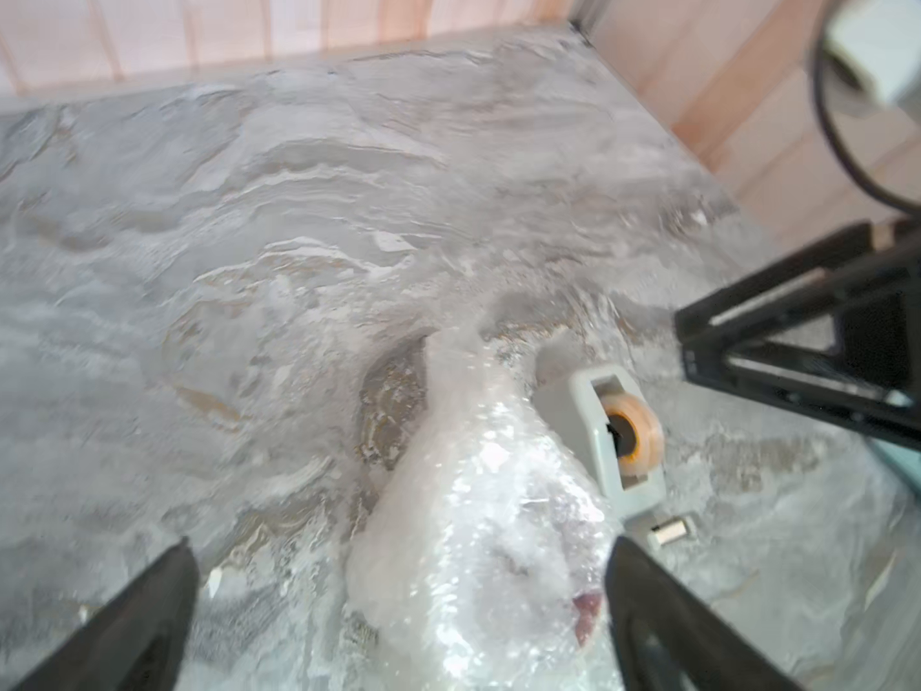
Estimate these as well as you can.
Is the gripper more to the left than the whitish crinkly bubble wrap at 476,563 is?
yes
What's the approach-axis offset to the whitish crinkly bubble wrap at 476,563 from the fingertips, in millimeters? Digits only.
59
